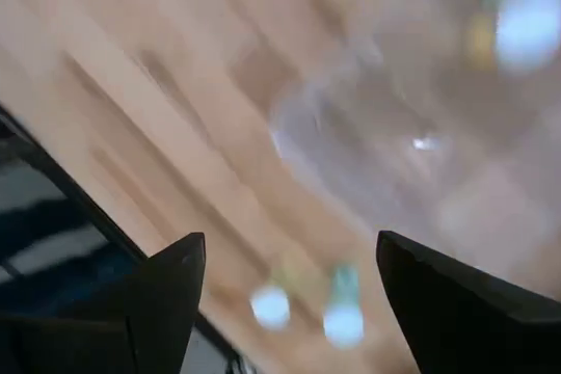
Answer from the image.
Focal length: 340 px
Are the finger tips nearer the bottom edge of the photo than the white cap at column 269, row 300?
no
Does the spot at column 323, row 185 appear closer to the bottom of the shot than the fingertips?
no
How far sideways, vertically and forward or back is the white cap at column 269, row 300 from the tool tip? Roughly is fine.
left: 0 inches / down: 4 inches / forward: 4 inches
